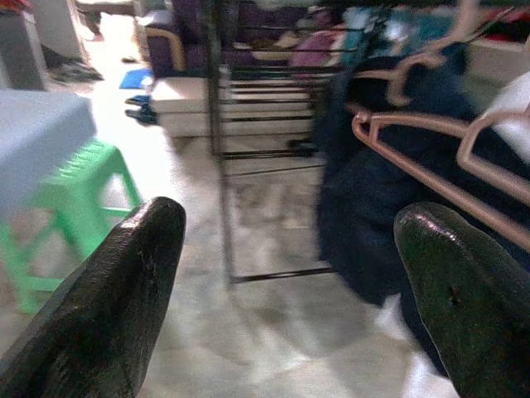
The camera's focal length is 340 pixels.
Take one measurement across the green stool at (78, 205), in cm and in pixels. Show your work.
Physical size ≈ 44.0 cm
Opposite edges: (9, 277), (123, 159)
Size in pixels = √((123 - 9)² + (277 - 159)²) = 164 px
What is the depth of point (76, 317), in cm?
5.4
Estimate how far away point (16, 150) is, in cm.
29.1
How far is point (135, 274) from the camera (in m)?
0.07
